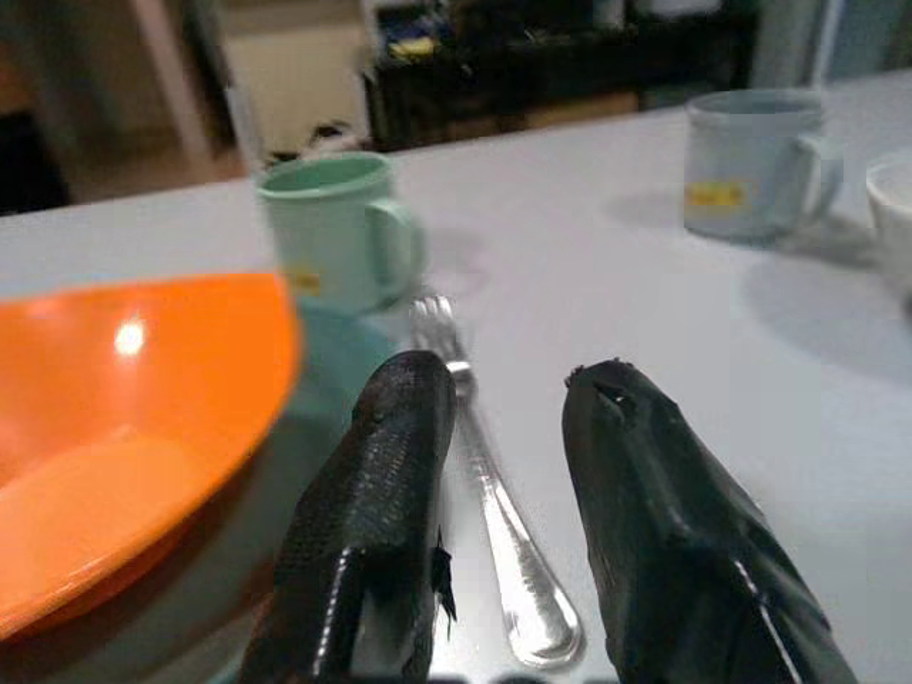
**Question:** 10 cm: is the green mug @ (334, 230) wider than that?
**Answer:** nope

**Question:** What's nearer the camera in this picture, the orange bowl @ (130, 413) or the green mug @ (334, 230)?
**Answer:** orange bowl

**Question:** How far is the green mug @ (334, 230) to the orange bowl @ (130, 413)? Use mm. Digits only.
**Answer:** 137

